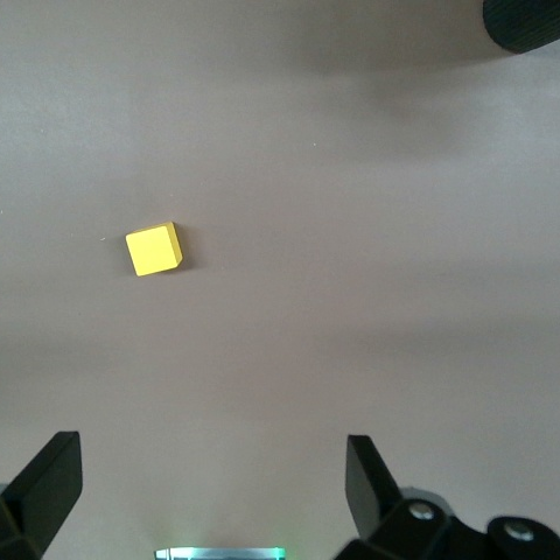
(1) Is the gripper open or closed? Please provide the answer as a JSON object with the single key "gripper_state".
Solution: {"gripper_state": "open"}
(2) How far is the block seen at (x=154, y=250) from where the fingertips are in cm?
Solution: 37.6 centimeters
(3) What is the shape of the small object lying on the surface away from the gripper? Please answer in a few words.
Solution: Roughly a cube
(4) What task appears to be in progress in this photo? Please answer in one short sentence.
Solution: The gripper appears to be preparing to pick up a small yellow block.
